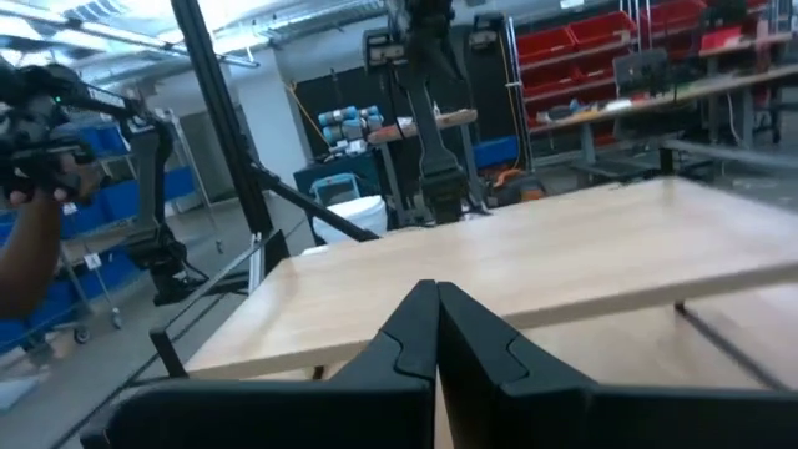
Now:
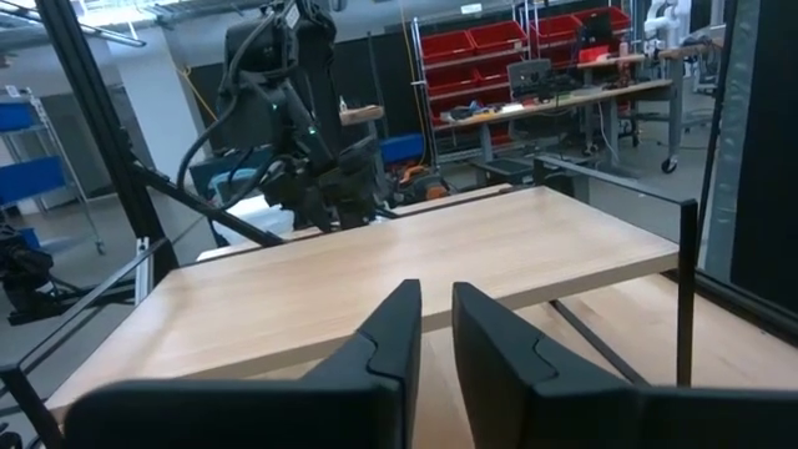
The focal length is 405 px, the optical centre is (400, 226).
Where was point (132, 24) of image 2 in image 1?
[249, 48]
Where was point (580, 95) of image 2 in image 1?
[704, 85]
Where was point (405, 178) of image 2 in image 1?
[499, 182]
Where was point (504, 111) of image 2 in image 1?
[609, 109]
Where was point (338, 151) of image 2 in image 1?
[438, 151]
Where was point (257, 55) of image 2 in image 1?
moved
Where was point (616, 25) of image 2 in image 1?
[752, 3]
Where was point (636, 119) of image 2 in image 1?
[778, 110]
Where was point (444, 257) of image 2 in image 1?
[553, 251]
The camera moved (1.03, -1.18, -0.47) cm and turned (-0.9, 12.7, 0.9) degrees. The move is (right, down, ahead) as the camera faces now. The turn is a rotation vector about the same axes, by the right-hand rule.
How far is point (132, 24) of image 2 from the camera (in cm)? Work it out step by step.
Same point in image 1: (249, 48)
Lens distortion: small
Corrected for the turn = (249, 48) rotated by (0.9, -12.7, -0.9) degrees = (130, 22)
Disparity in x = 130 - 132 = -2 px, too small to triangulate
Depth ~ 422.2 cm
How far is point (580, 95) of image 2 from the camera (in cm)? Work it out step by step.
Same point in image 1: (704, 85)
Lens distortion: small
Corrected for the turn = (704, 85) rotated by (0.9, -12.7, -0.9) degrees = (581, 92)
Disparity in y = 92 - 95 = -3 px, too small to triangulate
Depth ~ 331.5 cm
